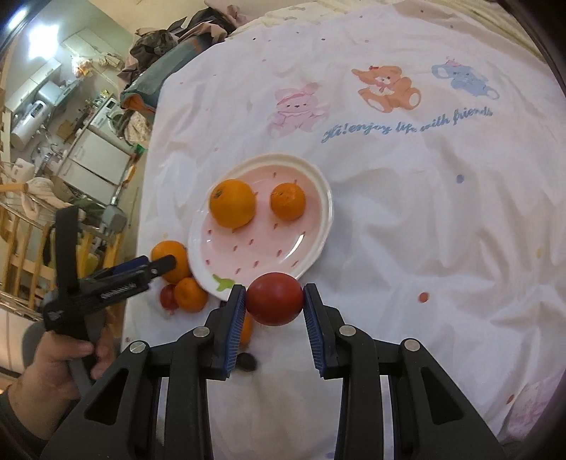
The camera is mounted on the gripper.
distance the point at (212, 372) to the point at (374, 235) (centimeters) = 18.3
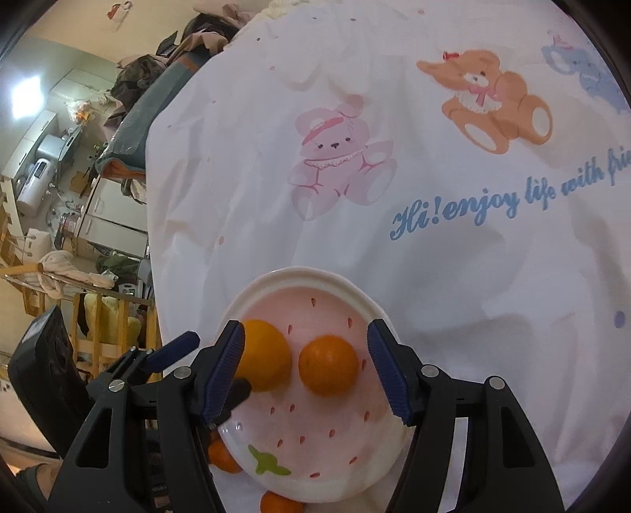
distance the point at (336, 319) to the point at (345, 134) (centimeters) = 17.2
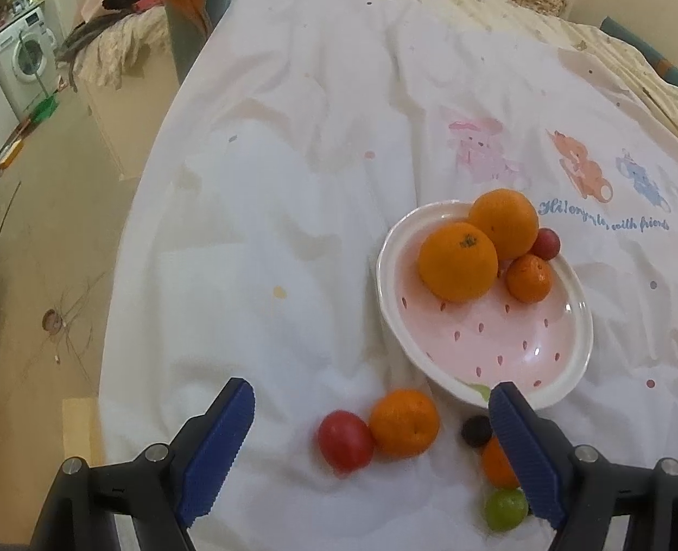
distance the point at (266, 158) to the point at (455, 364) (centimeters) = 24.4
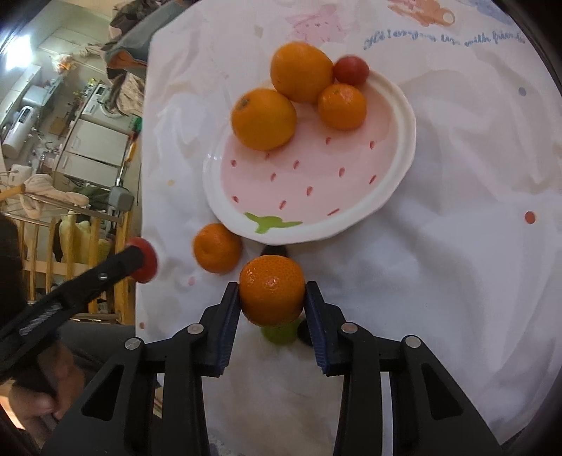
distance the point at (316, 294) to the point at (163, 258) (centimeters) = 19.5
